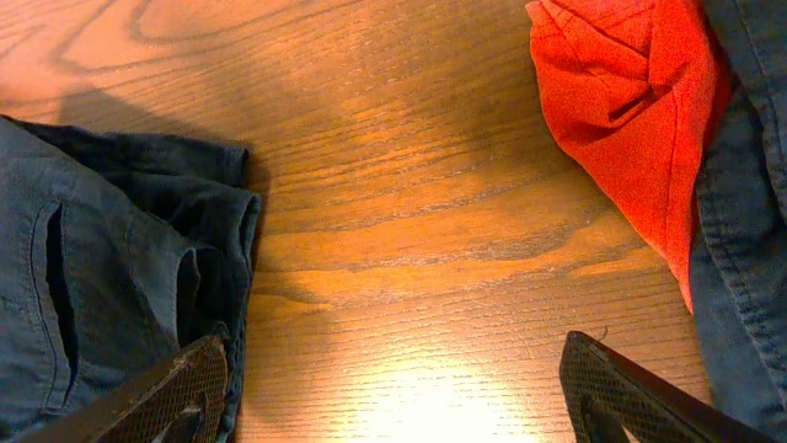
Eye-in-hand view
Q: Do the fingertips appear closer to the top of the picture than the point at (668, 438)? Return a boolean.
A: True.
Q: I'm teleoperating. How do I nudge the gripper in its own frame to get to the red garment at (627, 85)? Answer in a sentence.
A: Using the gripper's own axes, the move from the fingertips to the red garment at (627, 85) is 116 mm right, 50 mm up and 133 mm forward.
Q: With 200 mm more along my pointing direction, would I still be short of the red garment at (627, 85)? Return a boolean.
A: False
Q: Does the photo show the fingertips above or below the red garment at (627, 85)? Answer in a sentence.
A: The fingertips appear below the red garment at (627, 85) in the photo.
